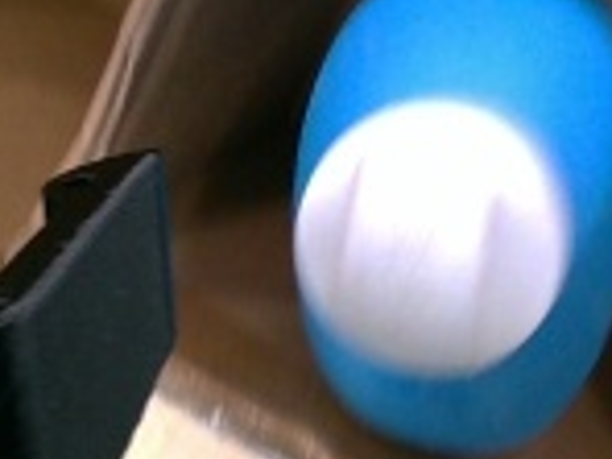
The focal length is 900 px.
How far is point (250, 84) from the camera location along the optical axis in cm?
21.5

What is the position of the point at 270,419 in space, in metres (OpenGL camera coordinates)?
(-0.006, -0.033, -0.161)

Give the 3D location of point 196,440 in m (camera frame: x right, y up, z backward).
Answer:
(-0.043, -0.084, -0.368)

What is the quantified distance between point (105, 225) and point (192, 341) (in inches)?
3.29

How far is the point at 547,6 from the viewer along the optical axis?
0.422ft

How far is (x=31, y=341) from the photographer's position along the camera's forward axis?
0.073m

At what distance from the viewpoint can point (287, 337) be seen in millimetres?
186

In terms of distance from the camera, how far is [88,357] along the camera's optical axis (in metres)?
0.086

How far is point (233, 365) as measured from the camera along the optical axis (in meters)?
0.169

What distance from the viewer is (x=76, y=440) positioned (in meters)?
0.083

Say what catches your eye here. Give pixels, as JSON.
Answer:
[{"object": "bottle", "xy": [465, 200]}]

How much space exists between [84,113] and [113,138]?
8.4cm

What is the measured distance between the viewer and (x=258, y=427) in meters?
0.160
